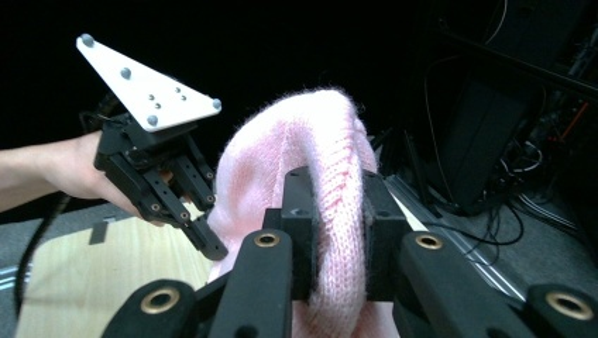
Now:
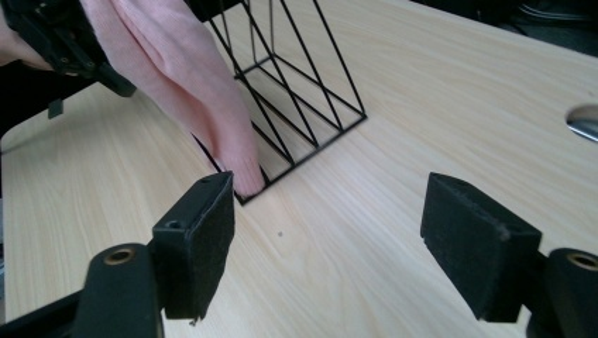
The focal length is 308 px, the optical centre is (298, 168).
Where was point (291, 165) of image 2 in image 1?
out of view
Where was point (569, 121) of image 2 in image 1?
out of view
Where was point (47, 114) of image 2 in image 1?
[88, 237]
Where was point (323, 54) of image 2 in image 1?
hidden
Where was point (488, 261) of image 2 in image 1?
on the gripper
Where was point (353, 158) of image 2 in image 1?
out of view
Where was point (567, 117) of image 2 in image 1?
out of view
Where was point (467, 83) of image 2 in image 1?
out of view
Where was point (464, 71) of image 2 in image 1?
out of view
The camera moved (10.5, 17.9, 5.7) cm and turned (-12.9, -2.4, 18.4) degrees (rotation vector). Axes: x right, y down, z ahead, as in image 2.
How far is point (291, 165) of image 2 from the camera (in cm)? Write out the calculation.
In image 1: out of view, so can't triangulate
Estimated depth ≈ 30.8 cm
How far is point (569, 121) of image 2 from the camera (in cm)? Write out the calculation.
In image 1: out of view, so can't triangulate
Estimated depth ≈ 28.0 cm
